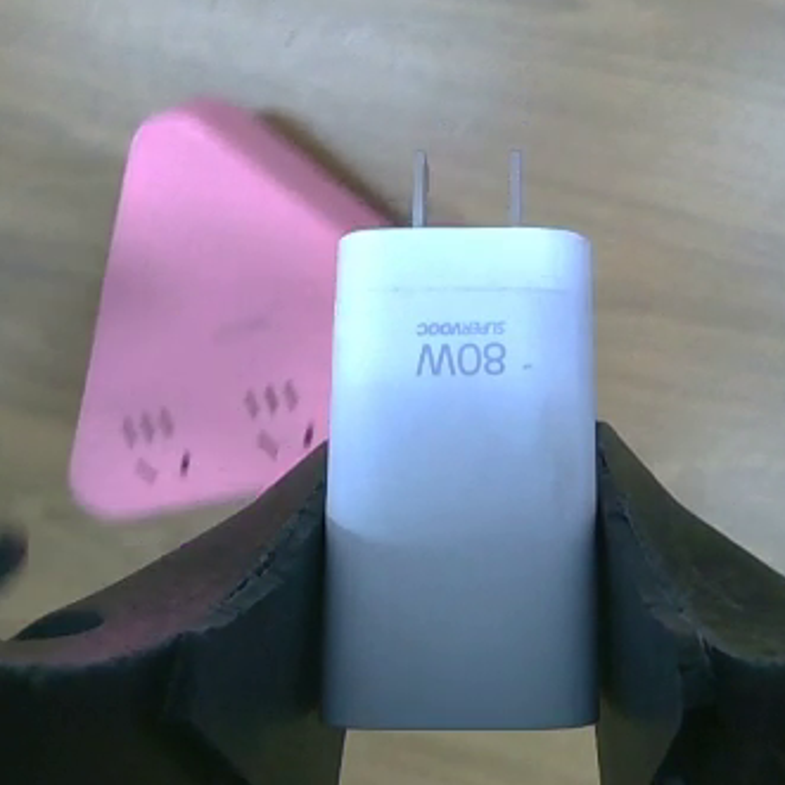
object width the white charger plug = 1.2 inches
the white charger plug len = 2.1 inches
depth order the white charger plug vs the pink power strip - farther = the pink power strip
